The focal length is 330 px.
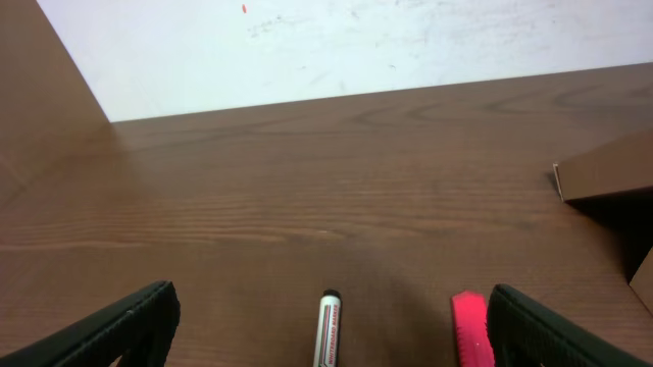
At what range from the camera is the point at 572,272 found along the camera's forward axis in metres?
0.26

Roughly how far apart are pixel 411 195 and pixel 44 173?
0.59 meters

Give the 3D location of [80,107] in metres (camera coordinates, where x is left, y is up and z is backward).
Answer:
(0.466, 0.144, -0.614)

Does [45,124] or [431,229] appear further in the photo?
[45,124]

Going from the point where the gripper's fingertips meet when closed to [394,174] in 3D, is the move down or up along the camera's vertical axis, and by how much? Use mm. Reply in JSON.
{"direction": "up", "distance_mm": 45}

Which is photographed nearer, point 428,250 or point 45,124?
point 428,250

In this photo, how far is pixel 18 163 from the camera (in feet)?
1.66

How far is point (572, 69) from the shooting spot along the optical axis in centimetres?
52.9

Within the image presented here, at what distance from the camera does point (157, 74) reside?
60.4cm

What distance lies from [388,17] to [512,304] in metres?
0.52

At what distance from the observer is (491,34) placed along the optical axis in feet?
1.67

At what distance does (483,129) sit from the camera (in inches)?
17.35

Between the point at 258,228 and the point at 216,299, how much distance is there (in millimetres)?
87

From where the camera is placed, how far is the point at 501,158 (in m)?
0.39

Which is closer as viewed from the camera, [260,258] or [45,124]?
[260,258]

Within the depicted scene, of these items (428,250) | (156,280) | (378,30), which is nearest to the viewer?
(428,250)

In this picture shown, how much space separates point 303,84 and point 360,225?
34.4cm

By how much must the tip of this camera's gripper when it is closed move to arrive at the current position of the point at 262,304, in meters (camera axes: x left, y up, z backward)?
(0.055, -0.069, -0.187)

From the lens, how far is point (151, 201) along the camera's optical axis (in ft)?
1.41

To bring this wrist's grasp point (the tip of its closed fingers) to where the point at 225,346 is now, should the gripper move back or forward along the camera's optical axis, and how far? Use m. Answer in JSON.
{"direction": "forward", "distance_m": 0.162}

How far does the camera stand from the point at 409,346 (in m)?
0.24

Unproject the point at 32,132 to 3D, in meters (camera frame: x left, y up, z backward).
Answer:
(0.478, 0.084, -0.528)

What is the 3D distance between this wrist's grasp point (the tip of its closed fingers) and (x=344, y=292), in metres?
0.19

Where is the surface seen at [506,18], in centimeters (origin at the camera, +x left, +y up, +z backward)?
(-26.8, 25.0, -49.4)

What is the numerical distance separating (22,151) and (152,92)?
0.22 metres

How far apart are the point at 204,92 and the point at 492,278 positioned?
0.56 metres

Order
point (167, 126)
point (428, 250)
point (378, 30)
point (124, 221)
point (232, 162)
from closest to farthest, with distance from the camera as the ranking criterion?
point (428, 250) < point (124, 221) < point (232, 162) < point (378, 30) < point (167, 126)
